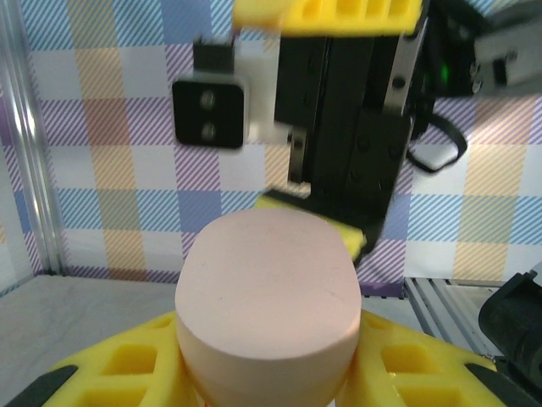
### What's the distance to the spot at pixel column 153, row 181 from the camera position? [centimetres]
That's 65.9 cm.

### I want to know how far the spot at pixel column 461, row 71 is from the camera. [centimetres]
Looks like 20.0 cm.

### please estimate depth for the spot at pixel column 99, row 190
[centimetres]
Estimated at 68.0 cm.

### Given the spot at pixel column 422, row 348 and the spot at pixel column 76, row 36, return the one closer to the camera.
Closer: the spot at pixel column 422, row 348

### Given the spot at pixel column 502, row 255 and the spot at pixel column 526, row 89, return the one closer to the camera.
Going with the spot at pixel column 526, row 89.

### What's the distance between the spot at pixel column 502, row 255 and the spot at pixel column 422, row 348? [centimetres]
It's about 66.7 cm.

